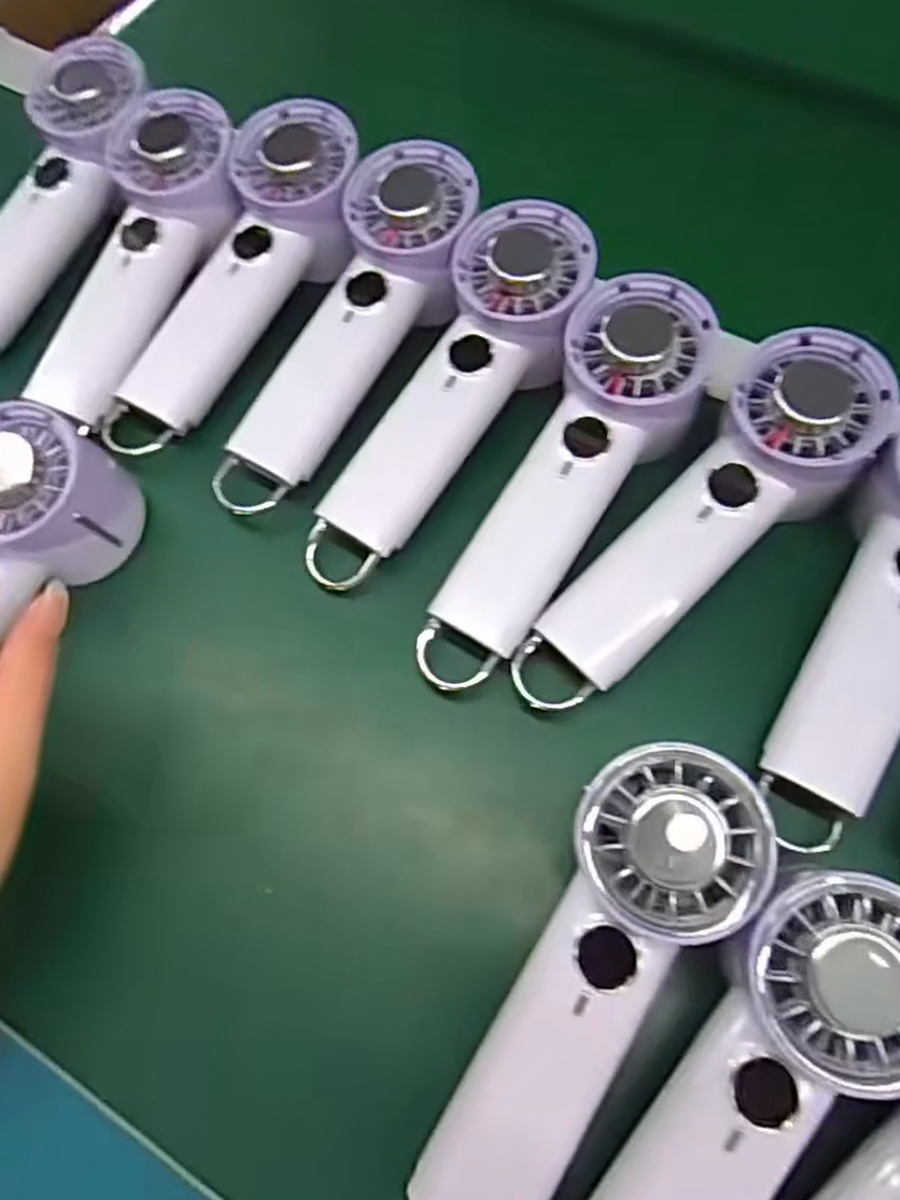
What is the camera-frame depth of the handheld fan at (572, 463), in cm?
35.6
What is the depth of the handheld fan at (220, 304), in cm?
40.8
